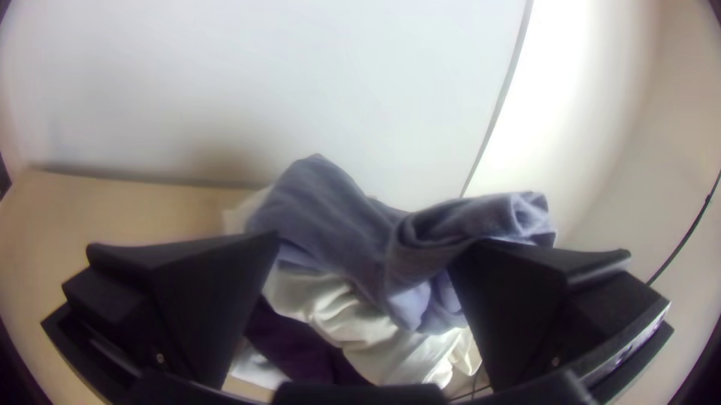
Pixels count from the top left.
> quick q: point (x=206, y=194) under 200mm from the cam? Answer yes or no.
No
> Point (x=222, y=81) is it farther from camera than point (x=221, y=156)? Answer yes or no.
No
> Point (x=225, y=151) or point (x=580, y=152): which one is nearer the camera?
Point (x=225, y=151)
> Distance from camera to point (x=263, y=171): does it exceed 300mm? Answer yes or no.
Yes
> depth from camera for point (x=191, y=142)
~499mm
